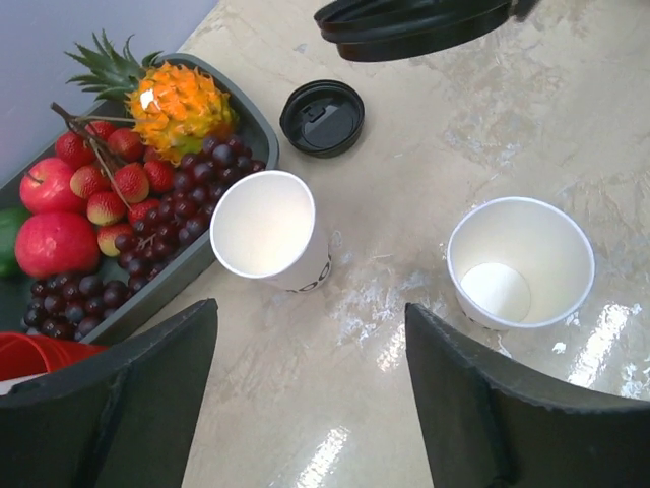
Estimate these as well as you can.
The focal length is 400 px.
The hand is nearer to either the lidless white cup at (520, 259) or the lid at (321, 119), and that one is the lidless white cup.
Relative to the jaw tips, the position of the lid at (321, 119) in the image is higher.
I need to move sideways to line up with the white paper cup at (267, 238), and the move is 5.2 cm left.
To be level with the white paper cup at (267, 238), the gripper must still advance 18.2 cm.
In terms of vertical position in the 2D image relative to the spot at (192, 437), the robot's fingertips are further up.
